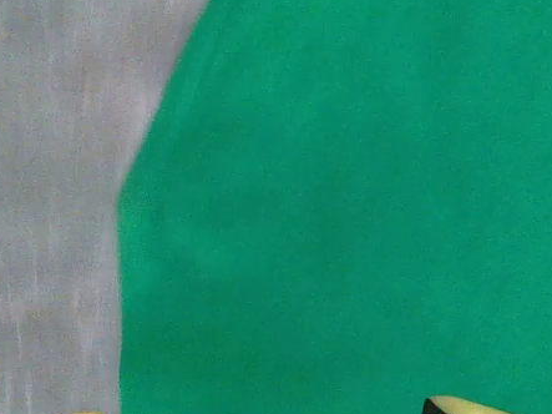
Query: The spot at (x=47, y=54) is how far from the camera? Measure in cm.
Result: 17.8 cm
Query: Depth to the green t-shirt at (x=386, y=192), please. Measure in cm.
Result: 17.6 cm
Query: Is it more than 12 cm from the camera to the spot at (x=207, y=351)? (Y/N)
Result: Y
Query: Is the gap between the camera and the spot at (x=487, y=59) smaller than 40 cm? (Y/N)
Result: Y
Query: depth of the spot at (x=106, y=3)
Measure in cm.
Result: 18.0 cm
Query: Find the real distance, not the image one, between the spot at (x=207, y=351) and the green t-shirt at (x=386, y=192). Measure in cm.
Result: 8.5 cm
